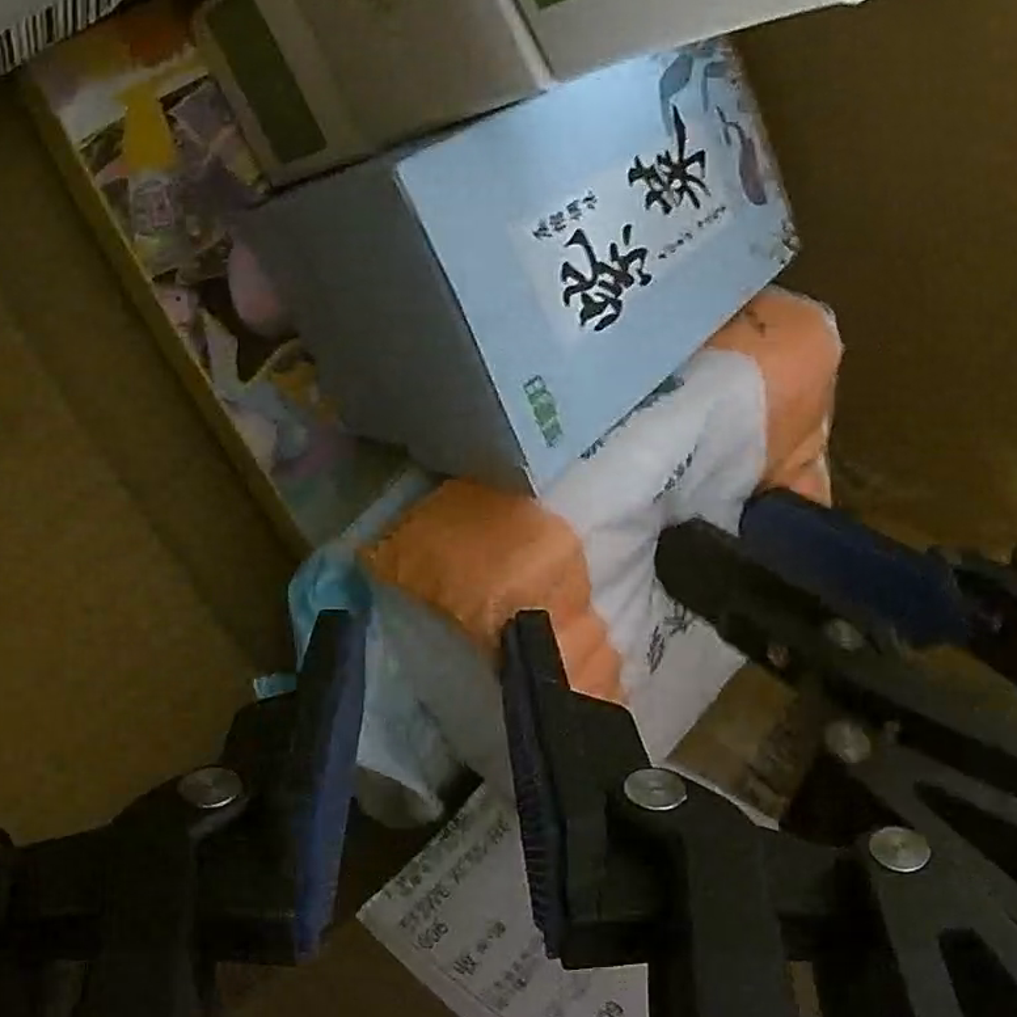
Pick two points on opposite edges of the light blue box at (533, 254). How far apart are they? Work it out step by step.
True size ≈ 6.6 cm
Edge pixels: (480, 119), (605, 438)
Apparent size = √((605 - 480)² + (438 - 119)²) = 343 px
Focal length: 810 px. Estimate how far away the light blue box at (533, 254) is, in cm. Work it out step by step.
Distance = focal length · true size / apparent size = 810 · 6.6 / 343 = 15.6 cm
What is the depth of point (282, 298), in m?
0.187
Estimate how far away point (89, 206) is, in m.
0.164
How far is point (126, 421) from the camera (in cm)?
18.1
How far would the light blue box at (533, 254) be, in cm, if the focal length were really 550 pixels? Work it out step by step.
Distance = focal length · true size / apparent size = 550 · 6.6 / 343 = 10.6 cm
